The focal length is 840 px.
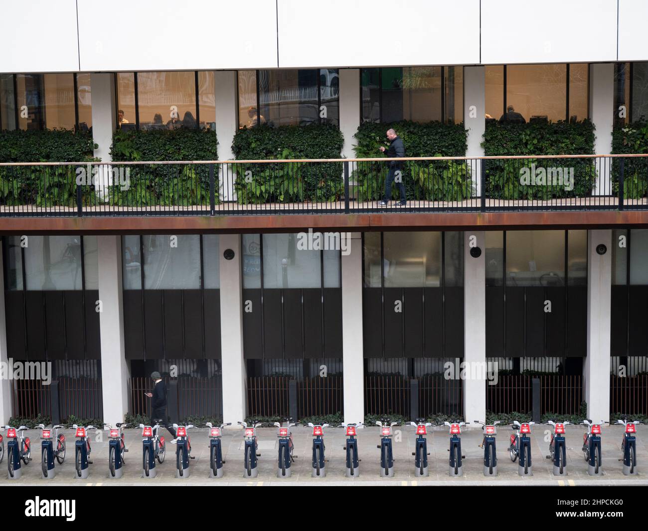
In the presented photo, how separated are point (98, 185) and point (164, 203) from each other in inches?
65.9

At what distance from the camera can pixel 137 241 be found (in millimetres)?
19125

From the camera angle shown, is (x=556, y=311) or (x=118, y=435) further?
(x=556, y=311)

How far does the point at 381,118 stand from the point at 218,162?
3986 millimetres

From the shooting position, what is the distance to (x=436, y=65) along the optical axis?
17594 millimetres

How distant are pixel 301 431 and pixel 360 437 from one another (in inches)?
52.7

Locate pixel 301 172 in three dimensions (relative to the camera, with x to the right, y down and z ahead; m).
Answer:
(-0.48, -1.95, 17.56)

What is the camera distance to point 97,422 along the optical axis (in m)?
19.1

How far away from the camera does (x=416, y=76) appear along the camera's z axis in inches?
728

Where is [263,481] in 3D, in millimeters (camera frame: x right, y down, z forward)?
(-1124, 4049, 15633)

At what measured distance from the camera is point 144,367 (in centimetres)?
1944

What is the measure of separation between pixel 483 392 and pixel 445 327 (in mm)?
1655

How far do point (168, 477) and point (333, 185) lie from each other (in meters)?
6.73

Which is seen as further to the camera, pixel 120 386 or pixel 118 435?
pixel 120 386

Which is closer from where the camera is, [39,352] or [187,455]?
[187,455]

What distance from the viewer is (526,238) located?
18812 mm

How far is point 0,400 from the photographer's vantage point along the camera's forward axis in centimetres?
1897

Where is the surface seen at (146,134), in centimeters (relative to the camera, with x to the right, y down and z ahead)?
(-397, -293, 1864)

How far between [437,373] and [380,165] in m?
5.03

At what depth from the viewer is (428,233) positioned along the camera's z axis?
61.7 feet

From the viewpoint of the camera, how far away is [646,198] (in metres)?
17.0
